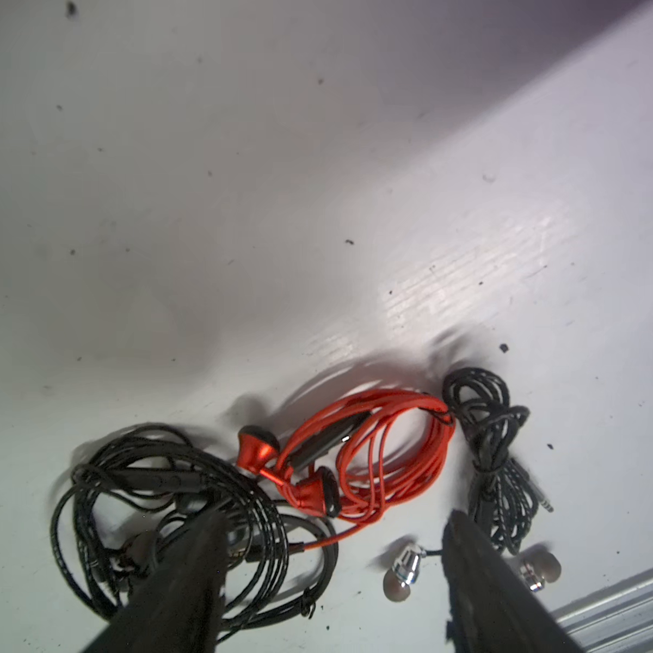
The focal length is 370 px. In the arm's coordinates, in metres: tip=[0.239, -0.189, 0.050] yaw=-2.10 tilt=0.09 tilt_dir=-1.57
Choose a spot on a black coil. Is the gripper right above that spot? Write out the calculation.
Black coil: pixel (86, 470)
Going straight down, the gripper lands at: (329, 438)
Offset right in the image ≈ -0.086 m
Offset up in the image ≈ -0.012 m
Image right, in the arm's axes = (cos(yaw), sin(yaw)) = (cos(-2.10), sin(-2.10)) = (-0.505, -0.863)
Image up, in the arm's axes = (-sin(yaw), cos(yaw)) = (0.863, -0.505)
Move = offset right × image right + offset up × image up = -0.086 × (-0.505, -0.863) + (-0.012) × (0.863, -0.505) = (0.033, 0.080) m
New position = tip + move = (0.239, -0.189) + (0.033, 0.080) = (0.272, -0.109) m
Distance to move = √(0.033² + 0.080²) = 0.087 m
Lined up (within 0.02 m)? 0.087 ≥ 0.02, so no
